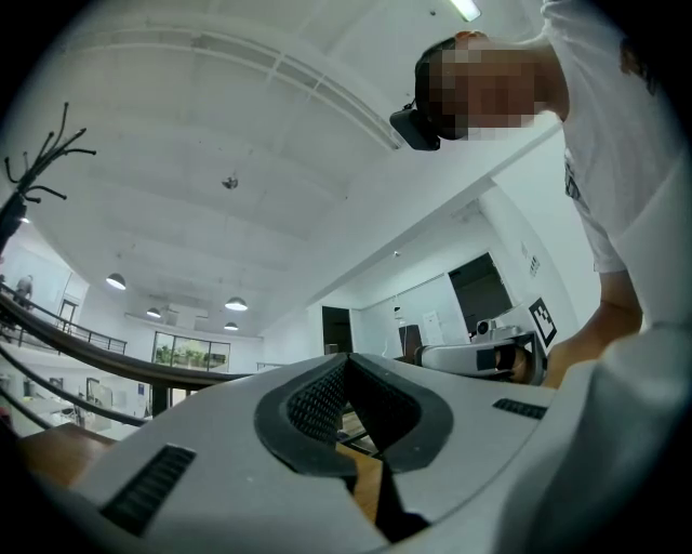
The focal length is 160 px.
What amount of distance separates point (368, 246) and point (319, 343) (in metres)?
3.171

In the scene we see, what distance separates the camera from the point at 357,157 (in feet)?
8.852

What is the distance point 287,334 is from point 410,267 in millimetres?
4747

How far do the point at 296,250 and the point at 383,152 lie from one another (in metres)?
3.506

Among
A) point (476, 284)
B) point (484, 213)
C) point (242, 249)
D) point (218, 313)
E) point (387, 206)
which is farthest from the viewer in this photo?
point (218, 313)

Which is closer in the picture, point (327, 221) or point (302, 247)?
point (327, 221)

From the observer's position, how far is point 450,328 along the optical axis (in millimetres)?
3416

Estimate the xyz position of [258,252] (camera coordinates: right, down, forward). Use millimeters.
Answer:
(-2740, -757, 4592)

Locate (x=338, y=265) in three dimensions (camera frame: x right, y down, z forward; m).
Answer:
(-0.190, -0.231, 3.188)

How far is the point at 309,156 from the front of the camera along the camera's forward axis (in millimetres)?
2571

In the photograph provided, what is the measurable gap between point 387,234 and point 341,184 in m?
1.749

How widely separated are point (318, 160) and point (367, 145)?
0.944m

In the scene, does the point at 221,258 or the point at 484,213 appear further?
the point at 221,258

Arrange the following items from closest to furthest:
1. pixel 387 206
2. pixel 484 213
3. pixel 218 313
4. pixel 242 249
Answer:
pixel 387 206, pixel 484 213, pixel 242 249, pixel 218 313

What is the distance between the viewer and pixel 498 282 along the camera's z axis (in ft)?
10.175

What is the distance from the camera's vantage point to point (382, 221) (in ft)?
8.231

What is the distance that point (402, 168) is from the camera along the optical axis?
7.592ft

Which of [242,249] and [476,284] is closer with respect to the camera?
[476,284]

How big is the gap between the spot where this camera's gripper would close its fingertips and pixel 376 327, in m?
5.304

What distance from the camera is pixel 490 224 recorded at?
3.034 meters

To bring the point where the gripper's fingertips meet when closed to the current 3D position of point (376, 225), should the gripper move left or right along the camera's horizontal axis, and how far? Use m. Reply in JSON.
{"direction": "right", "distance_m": 0.454}

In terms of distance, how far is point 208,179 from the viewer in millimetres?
2387

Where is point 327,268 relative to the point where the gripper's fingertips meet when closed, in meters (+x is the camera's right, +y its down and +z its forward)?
(-0.475, -0.238, 3.397)

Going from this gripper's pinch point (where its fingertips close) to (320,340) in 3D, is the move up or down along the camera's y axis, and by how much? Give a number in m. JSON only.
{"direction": "down", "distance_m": 1.750}

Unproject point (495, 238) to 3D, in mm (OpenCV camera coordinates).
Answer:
(3381, -893, 2949)

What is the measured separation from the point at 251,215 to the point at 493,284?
612.4cm

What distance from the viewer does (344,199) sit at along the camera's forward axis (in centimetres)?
337.8
